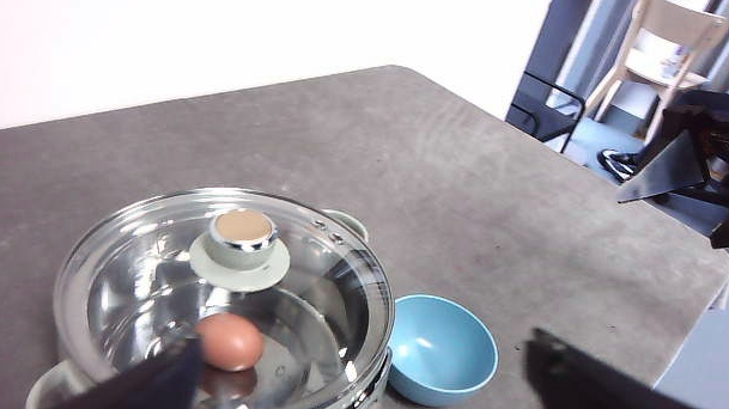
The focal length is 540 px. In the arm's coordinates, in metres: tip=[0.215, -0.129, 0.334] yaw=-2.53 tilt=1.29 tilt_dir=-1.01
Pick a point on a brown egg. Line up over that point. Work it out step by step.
Brown egg: pixel (228, 342)
Where the gripper would land: below the image
Gap right in the image ≈ -0.067 m
Gap up in the image ≈ 0.211 m
Image right, in the arm's axes = (cos(yaw), sin(yaw)) = (cos(-2.53), sin(-2.53)) = (-0.819, -0.574)
Image up, in the arm's axes = (-sin(yaw), cos(yaw)) = (0.574, -0.819)
Move = gap right × image right + gap up × image up = -0.067 × (-0.819, -0.574) + 0.211 × (0.574, -0.819) = (0.176, -0.134) m
New position = tip + move = (0.215, -0.129) + (0.176, -0.134) = (0.391, -0.263) m
Distance to move = √(0.176² + (-0.134)²) = 0.221 m
Lined up already (within 0.02 m)? 0.221 ≥ 0.02, so no
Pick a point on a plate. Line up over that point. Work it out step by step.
Plate: pixel (441, 349)
Where the gripper would land: below the image
Gap right in the image ≈ 0.136 m
Gap up in the image ≈ 0.292 m
Image right, in the arm's axes = (cos(yaw), sin(yaw)) = (cos(-2.53), sin(-2.53)) = (-0.819, -0.574)
Image up, in the arm's axes = (-sin(yaw), cos(yaw)) = (0.574, -0.819)
Move = gap right × image right + gap up × image up = 0.136 × (-0.819, -0.574) + 0.292 × (0.574, -0.819) = (0.056, -0.317) m
New position = tip + move = (0.215, -0.129) + (0.056, -0.317) = (0.271, -0.446) m
Distance to move = √(0.056² + (-0.317)²) = 0.322 m
Lined up already (within 0.02 m)? 0.322 ≥ 0.02, so no
